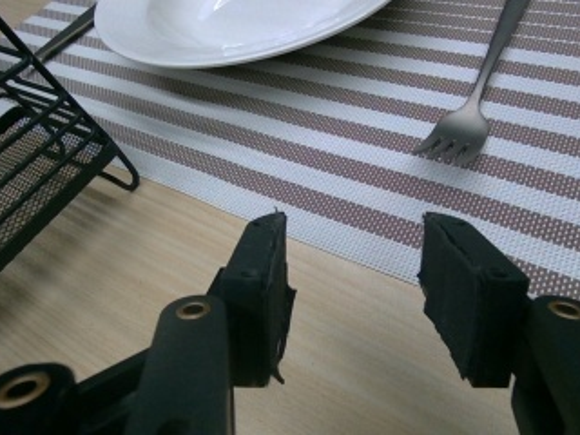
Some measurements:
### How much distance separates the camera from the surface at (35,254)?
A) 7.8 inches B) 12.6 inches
A

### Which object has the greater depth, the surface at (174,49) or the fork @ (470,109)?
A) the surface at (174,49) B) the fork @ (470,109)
A

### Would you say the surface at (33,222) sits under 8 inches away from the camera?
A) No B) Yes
B

